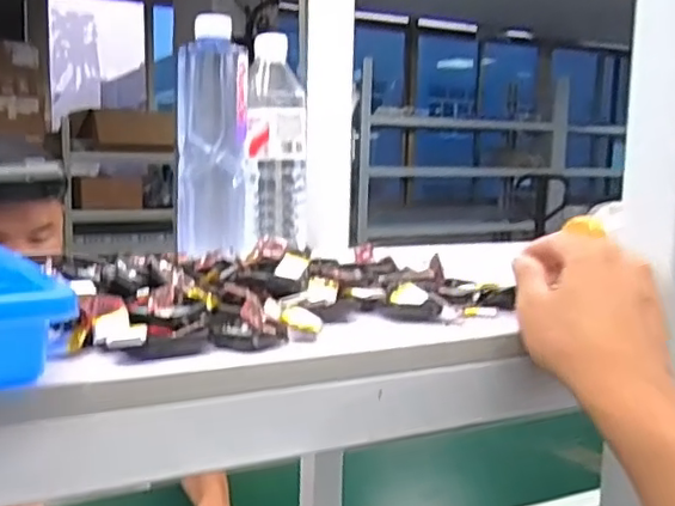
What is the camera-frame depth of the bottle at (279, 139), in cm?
70.3
